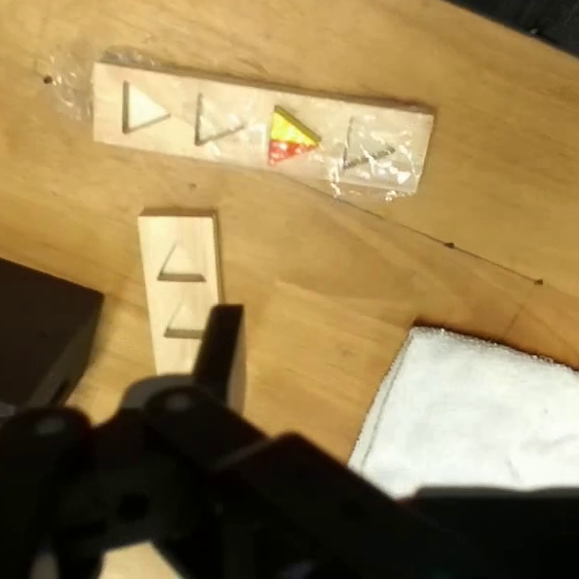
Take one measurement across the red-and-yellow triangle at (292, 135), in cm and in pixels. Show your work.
True span ≈ 3.0 cm
Edge pixels: (268, 135), (316, 135)
Span in the image = 316 − 268 = 48 px
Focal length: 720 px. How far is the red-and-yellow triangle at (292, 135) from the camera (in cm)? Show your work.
Distance = focal length × true span ÷ span in the image = 720 × 3.0 ÷ 48 = 45.0 cm
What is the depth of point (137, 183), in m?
0.495
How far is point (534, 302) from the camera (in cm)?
50.2
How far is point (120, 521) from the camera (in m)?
0.113
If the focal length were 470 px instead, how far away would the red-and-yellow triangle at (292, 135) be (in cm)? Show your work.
Distance = focal length × true span ÷ span in the image = 470 × 3.0 ÷ 48 = 29.4 cm
